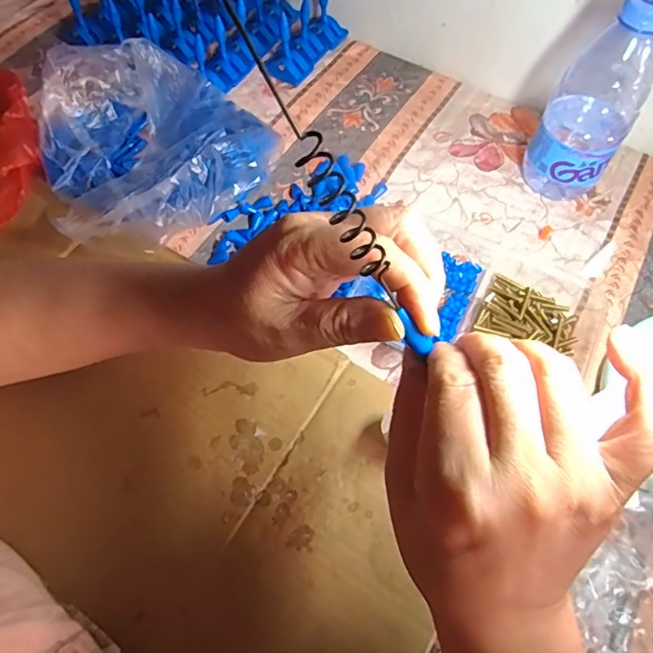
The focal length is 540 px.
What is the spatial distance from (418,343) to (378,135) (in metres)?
0.340

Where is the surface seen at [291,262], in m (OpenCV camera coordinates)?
(-0.014, -0.027, 0.221)

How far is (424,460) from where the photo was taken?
0.618 feet

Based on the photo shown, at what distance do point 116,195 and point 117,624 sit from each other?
295 mm

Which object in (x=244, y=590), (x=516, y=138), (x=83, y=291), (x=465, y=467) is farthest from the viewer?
(x=516, y=138)

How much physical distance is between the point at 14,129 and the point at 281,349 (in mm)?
364

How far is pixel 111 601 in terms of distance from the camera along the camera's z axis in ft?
1.056

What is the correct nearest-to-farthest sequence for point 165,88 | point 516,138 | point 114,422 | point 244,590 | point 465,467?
point 465,467
point 244,590
point 114,422
point 165,88
point 516,138

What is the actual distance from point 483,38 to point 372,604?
0.488 metres

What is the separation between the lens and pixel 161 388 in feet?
1.234

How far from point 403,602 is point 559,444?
7.50 inches

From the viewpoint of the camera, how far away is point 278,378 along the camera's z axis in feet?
1.259

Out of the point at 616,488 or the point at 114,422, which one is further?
the point at 114,422

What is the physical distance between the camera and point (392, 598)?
32.5 centimetres

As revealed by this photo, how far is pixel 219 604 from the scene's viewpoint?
31.8 centimetres

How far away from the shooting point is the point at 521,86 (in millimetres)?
514

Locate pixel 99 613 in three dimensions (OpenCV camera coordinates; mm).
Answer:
(-133, 167, 319)

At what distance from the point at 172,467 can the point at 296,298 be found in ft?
0.593

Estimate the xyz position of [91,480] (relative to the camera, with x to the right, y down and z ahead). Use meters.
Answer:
(-0.154, 0.100, 0.353)

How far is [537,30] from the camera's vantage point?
1.545 feet

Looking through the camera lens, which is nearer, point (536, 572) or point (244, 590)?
point (536, 572)

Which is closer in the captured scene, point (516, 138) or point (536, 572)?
point (536, 572)

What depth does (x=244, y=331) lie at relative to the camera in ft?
0.782
